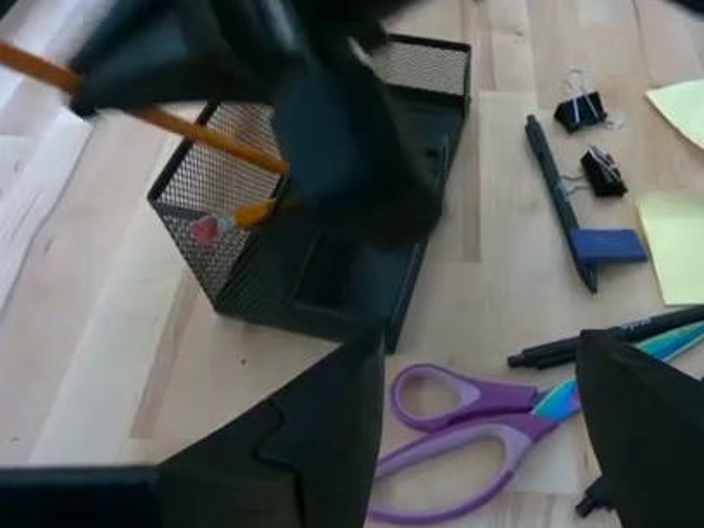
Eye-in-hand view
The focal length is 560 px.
Q1. Out of the blue-ended pen @ (566, 199) and the purple-handled scissors @ (463, 432), which one is the farther away? Tell me briefly.
A1. It's the blue-ended pen.

Q2. Is point (590, 62) nearer to the camera than point (620, 154), or the other way round? Tell me briefly.
A2. Pretty sure it's point (620, 154).

Q3. Distance of point (387, 152) from the lens? Tell me briefly.
A3. About 13.7cm.

Q4. Looking from the camera, how much further away is point (523, 378) than point (692, 409)? Tell me briefly.
A4. 21.7cm behind.

Q5. Camera distance of point (537, 271)? Tell me briefly.
A5. The depth is 31.7cm.

Q6. Please report the distance between the lens and point (249, 299). Tell me briefly.
A6. Its depth is about 31.5cm.

Q7. How far is it from the purple-handled scissors @ (463, 432) over to the blue-ended pen @ (566, 199)? Tell me briefly.
A7. Around 16.2cm.

